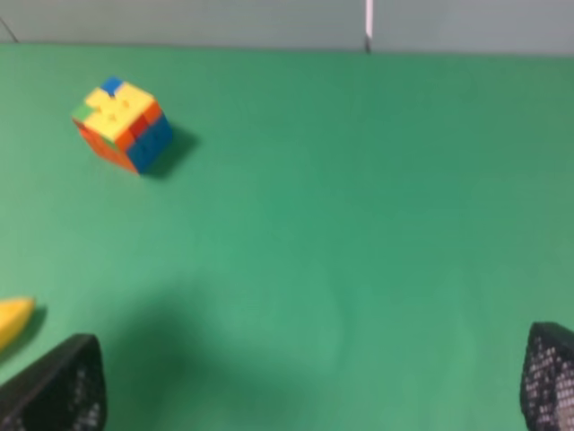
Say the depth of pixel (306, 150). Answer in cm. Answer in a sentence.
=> Measured from the camera, pixel (306, 150) is 49.4 cm away.
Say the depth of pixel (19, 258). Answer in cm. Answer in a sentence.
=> Measured from the camera, pixel (19, 258) is 48.9 cm away.
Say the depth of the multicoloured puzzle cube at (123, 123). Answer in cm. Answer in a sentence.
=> Measured from the camera, the multicoloured puzzle cube at (123, 123) is 46.2 cm away.
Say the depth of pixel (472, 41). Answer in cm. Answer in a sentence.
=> Measured from the camera, pixel (472, 41) is 49.6 cm away.
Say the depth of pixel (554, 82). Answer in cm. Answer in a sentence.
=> Measured from the camera, pixel (554, 82) is 48.8 cm away.
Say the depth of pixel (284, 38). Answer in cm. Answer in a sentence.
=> Measured from the camera, pixel (284, 38) is 52.8 cm away.
